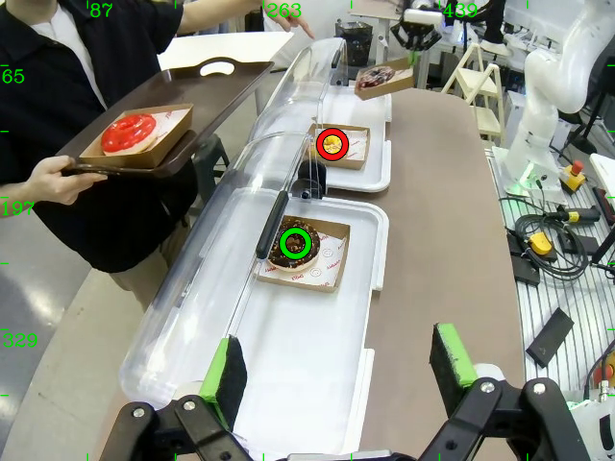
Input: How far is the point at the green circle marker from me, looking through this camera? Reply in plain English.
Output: Depth: 0.56m.
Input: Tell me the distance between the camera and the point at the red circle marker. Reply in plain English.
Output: About 0.75m.
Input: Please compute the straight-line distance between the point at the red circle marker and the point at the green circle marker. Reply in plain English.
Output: Somewhere around 0.29m.
